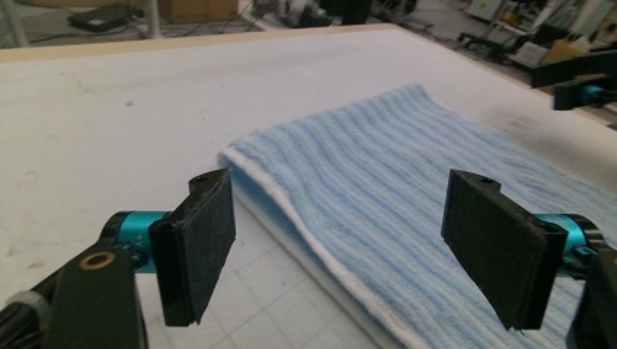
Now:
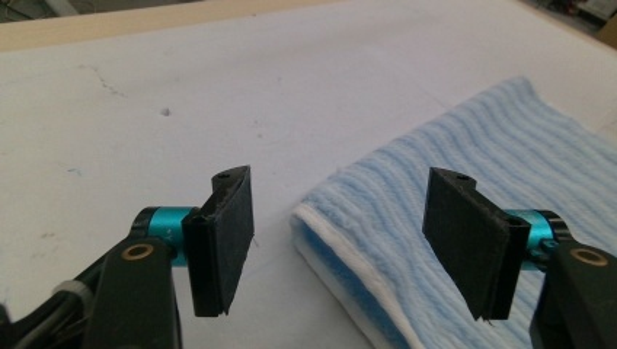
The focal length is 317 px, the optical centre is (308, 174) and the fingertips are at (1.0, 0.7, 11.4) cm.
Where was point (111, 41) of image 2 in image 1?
[87, 60]
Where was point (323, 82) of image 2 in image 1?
[258, 87]
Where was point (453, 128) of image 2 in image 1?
[353, 112]
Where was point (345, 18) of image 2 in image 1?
[281, 48]
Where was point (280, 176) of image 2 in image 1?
[217, 143]
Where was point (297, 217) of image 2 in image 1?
[224, 156]
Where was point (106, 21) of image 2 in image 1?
[83, 48]
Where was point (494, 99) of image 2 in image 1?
[390, 96]
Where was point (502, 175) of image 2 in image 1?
[391, 143]
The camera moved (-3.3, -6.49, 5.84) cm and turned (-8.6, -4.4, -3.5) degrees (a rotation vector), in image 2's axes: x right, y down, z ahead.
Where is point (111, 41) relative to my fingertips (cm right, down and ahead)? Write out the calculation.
Match in image 1: (87, 60)
Lens distortion: small
Without the rotation = (87, 60) rotated by (8.6, 4.4, 3.5) degrees = (116, -3)
Shift in y = -3 - 41 = -44 px
Pixels from centre = -3 - 174 = -177 px
Depth = (focal length * move down - pixels from centre * move ahead) / shift = (317 * (-6.49) - (-177) * 5.84) / (-44) = (-2057.33 - (-1033.68)) / (-44) = -1023.65 / (-44) = 23.3 cm
Right of the camera ≈ -14.6 cm
Down from the camera ≈ -10.0 cm
From the fingertips = (right, down, depth) - fingertips = (-14.6, -10.0, 23.3) - (1.0, 0.7, 11.4) = (-15.6, -10.7, 11.9) cm
Would closing now pinch that exact spot? no
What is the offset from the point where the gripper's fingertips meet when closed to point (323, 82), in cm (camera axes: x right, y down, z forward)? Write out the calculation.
Match in image 1: (258, 87)
Lens distortion: small
Without the rotation = (258, 87) rotated by (8.6, 4.4, 3.5) degrees = (288, 32)
Shift in y = 32 - 82 = -50 px
Pixels from centre = 32 - 174 = -142 px
Depth = (focal length * move down - pixels from centre * move ahead) / shift = (317 * (-6.49) - (-142) * 5.84) / (-50) = (-2057.33 - (-829.28)) / (-50) = -1228.05 / (-50) = 24.6 cm
Right of the camera = (x - centre x) * depth / focal length = (323 - 308) * 24.6 / 317 = 1.2 cm
Down from the camera = (y - centre y) * depth / focal length = (82 - 174) * 24.6 / 317 = -7.1 cm
From the fingertips = (right, down, depth) - fingertips = (1.2, -7.1, 24.6) - (1.0, 0.7, 11.4) = (0.2, -7.8, 13.2) cm
Would closing now pinch that exact spot? no
